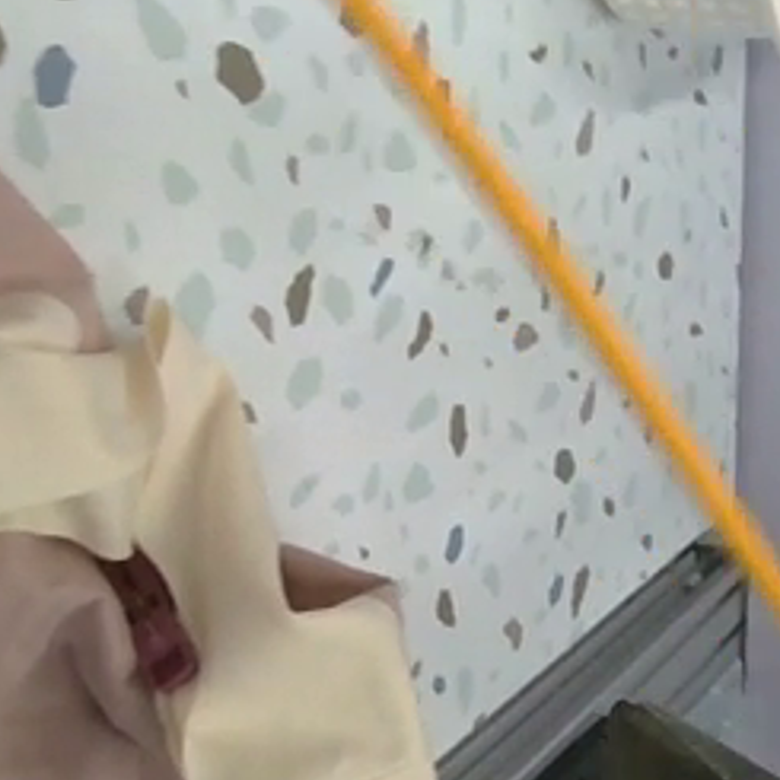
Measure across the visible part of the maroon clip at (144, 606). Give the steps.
Physical size ≈ 3.6 cm
Edges: (126, 561), (179, 687)
Apparent size = √((179 − 126)² + (687 − 561)²) = 137 px
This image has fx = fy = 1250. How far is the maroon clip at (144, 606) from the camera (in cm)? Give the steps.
Distance = focal length × physical size ÷ apparent size = 1250 × 3.6 ÷ 137 = 32.8 cm
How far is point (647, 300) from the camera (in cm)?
61.6
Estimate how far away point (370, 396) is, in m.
0.435
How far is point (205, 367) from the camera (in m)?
0.336
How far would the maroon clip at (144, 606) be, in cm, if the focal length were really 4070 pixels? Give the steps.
Distance = focal length × physical size ÷ apparent size = 4070 × 3.6 ÷ 137 = 106.9 cm
